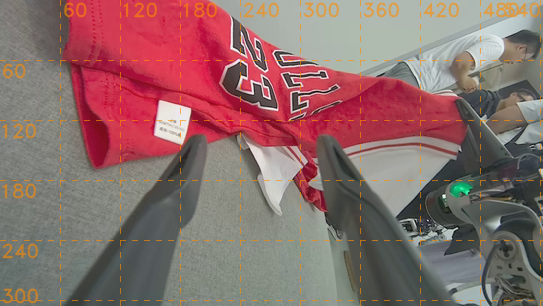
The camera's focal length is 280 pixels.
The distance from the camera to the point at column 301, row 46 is 0.79 m.
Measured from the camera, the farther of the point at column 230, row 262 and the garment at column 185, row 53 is the point at column 230, row 262.
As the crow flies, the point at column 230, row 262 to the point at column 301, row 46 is 0.69 m.
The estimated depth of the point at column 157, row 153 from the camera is 0.18 m.
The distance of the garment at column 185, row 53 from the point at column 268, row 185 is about 0.18 m.
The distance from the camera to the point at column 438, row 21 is 0.72 m.
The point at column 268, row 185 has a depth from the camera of 0.33 m.
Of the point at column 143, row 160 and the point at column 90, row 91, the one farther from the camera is the point at column 143, row 160.
